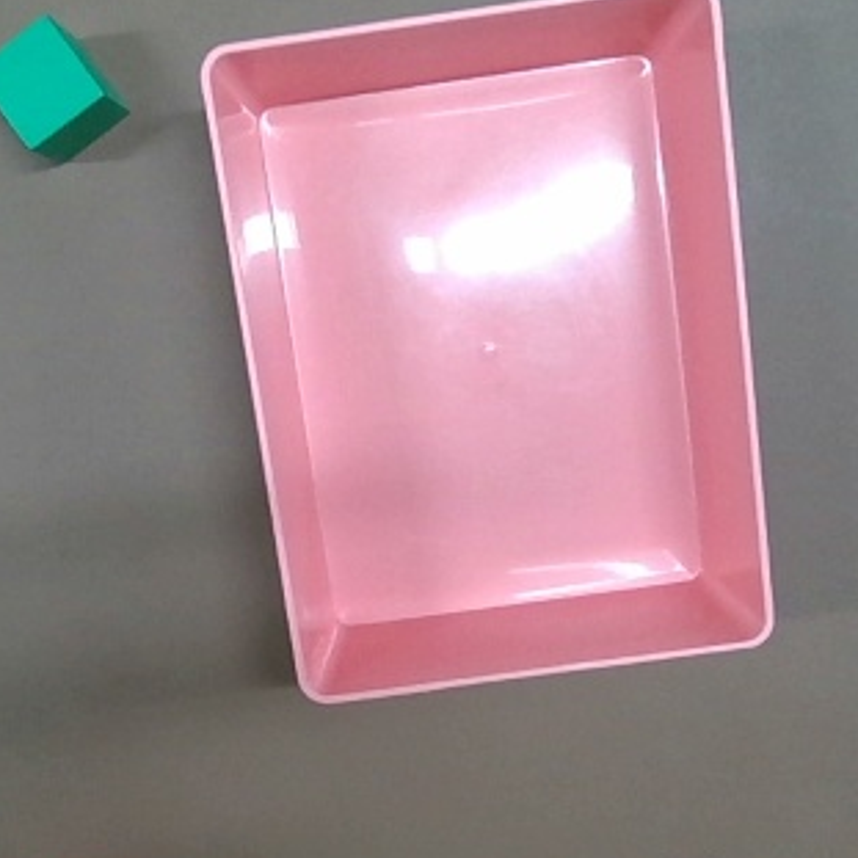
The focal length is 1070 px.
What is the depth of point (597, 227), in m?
0.59
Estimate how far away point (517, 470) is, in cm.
61.7
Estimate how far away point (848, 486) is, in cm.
61.7
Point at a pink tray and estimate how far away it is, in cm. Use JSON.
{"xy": [726, 326], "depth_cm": 52.3}
